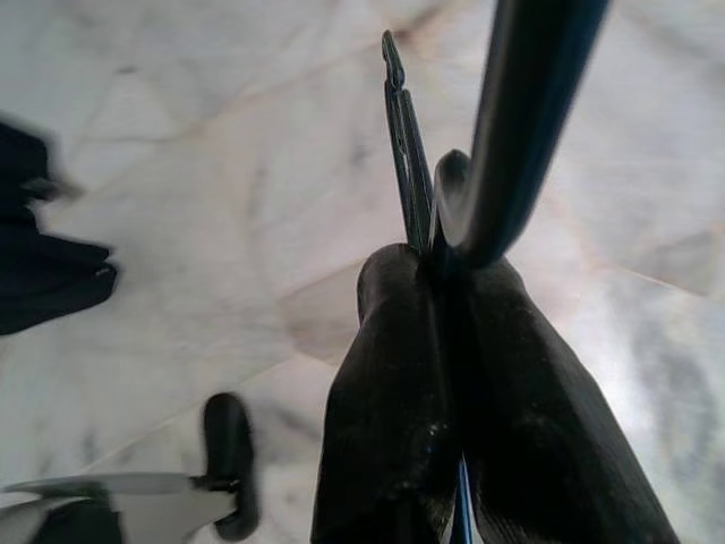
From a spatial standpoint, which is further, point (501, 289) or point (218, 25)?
point (218, 25)

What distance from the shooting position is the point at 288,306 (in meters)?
0.67

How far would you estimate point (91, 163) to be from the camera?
804 mm

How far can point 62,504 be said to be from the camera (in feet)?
1.13

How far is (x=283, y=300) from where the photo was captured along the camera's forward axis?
26.43 inches

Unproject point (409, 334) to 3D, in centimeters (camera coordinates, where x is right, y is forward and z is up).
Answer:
(0.6, 6.4, -1.0)

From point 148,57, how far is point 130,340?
50.2 cm

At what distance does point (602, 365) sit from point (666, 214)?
241 millimetres

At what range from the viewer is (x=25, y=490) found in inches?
15.40

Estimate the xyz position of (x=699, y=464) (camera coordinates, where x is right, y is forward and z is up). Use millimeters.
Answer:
(438, 596, -258)

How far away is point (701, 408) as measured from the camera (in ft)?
2.00

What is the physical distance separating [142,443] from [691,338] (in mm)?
787

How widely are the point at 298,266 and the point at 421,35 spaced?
1.409 feet

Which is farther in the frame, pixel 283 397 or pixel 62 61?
pixel 62 61

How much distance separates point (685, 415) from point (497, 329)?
70.7cm

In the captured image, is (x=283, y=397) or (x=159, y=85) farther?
(x=159, y=85)

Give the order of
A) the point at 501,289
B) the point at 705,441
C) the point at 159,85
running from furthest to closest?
the point at 159,85, the point at 705,441, the point at 501,289

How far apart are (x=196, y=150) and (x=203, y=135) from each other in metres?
0.03

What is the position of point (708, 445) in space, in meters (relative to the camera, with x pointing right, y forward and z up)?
(0.452, 0.599, -0.235)

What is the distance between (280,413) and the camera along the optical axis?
2.107ft

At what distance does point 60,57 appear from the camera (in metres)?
0.82

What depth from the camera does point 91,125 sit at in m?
0.81

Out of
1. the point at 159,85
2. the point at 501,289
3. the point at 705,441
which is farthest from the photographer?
the point at 159,85
